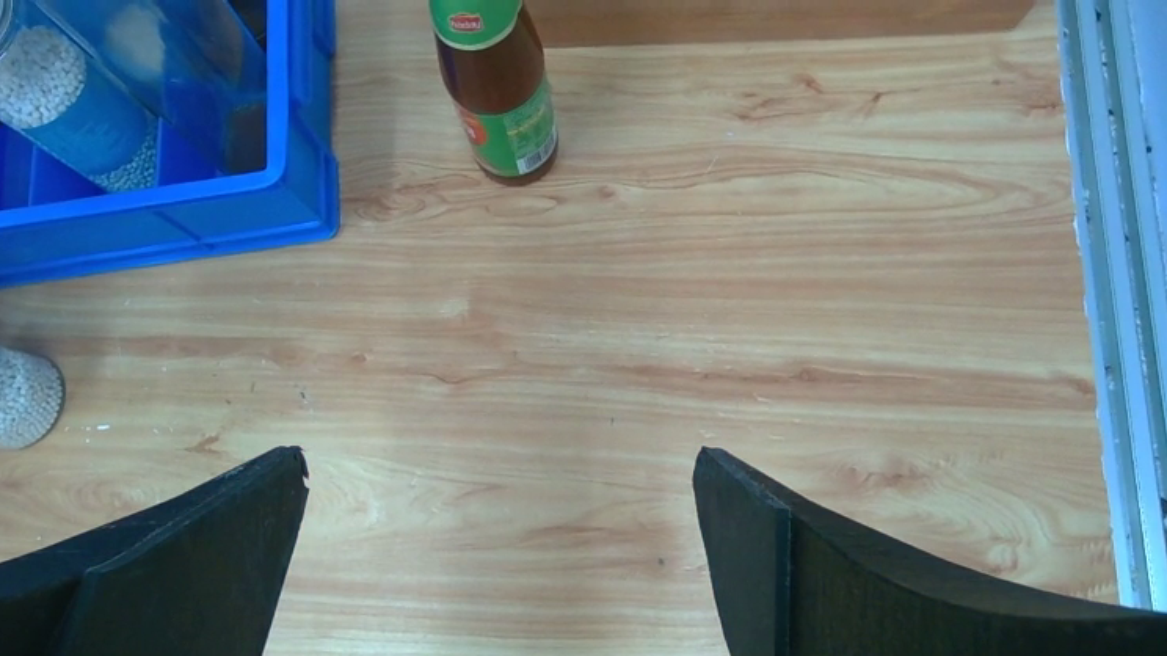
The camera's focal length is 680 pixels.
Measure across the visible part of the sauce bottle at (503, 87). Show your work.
Real size ≈ 4.8 cm
Edge pixels: (452, 97), (546, 79)
Size in the image = sqrt((546 - 452)^2 + (97 - 79)^2) = 96 px
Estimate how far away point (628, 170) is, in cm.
41.4
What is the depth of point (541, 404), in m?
0.394
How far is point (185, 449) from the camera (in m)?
0.421
